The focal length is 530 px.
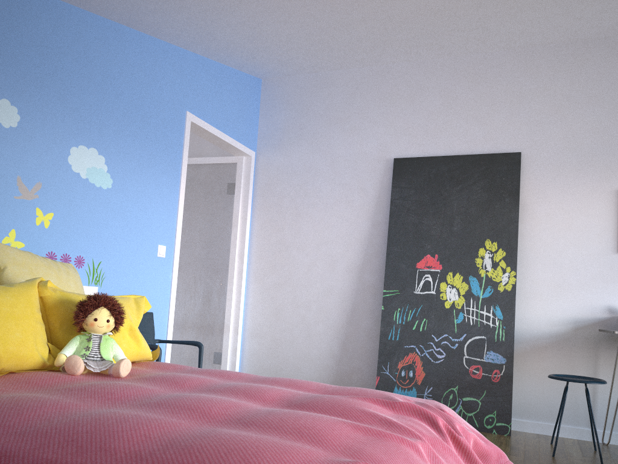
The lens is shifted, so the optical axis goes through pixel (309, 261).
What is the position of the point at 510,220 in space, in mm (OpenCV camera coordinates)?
(1462, -294, 3871)

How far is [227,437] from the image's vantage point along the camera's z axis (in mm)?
1213

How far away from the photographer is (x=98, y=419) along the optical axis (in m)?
1.30

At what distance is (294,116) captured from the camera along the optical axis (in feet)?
15.6

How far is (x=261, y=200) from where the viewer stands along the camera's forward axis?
479 cm

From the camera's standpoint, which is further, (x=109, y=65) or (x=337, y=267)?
(x=337, y=267)

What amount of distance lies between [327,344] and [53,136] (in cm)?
256

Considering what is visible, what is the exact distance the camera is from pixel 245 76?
4648mm

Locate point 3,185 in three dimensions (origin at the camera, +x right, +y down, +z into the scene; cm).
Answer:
(-147, -36, 257)

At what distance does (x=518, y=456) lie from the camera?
10.1 ft

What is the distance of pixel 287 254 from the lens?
463 cm

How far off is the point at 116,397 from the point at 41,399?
0.21 metres

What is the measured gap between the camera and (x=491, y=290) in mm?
3825

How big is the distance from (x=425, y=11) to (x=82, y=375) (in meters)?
2.70

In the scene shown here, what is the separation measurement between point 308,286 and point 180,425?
3.22 meters

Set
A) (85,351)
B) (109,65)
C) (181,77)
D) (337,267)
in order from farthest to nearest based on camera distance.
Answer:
(337,267) → (181,77) → (109,65) → (85,351)

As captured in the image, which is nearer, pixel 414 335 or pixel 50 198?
pixel 50 198

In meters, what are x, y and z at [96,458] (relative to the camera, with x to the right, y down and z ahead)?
(-0.44, 0.41, 1.10)

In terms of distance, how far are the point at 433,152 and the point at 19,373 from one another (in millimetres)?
3334

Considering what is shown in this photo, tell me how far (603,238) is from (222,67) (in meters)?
3.13

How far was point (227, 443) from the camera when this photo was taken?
1170 mm

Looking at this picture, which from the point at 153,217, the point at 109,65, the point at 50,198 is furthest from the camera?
the point at 153,217

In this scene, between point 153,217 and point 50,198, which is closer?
point 50,198
